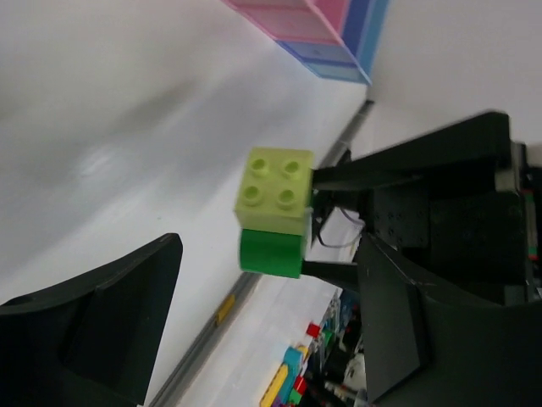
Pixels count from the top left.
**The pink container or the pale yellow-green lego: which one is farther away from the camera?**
the pink container

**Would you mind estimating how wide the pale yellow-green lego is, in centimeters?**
~3.2 centimetres

